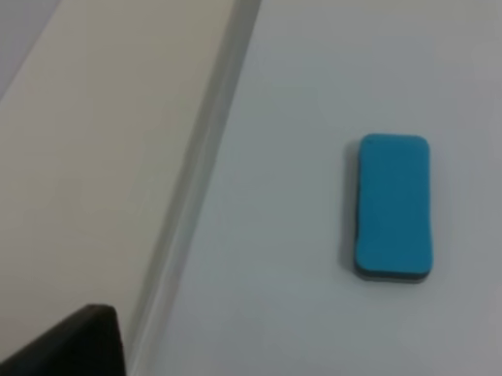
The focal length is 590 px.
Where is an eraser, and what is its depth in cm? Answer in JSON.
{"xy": [392, 207], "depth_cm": 40.8}
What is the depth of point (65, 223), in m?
0.434
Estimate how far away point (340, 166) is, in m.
0.445
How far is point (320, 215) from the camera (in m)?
0.424
